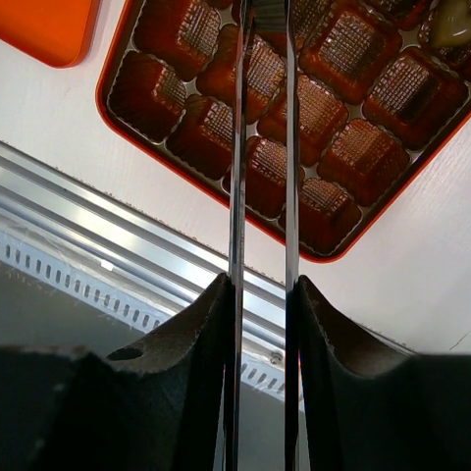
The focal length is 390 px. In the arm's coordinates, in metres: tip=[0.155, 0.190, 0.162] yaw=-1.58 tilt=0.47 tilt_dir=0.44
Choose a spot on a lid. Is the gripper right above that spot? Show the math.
Lid: at (51, 29)
Spot straight below the gripper: (308, 181)
Gap right in the picture ≈ -0.191 m
Gap up in the picture ≈ 0.094 m
Picture right, in the arm's axes = (cos(yaw), sin(yaw)) = (cos(-1.58), sin(-1.58)) = (-0.009, -1.000)
Picture up, in the arm's axes = (-sin(yaw), cos(yaw)) = (1.000, -0.009)
Move = gap right × picture right + gap up × picture up = -0.191 × (-0.009, -1.000) + 0.094 × (1.000, -0.009) = (0.096, 0.190) m
Target = tip + move = (0.155, 0.190) + (0.096, 0.190) = (0.251, 0.380) m
Length of the move = √(0.096² + 0.190²) = 0.213 m
Lined up (within 0.02 m)? 0.213 ≥ 0.02, so no
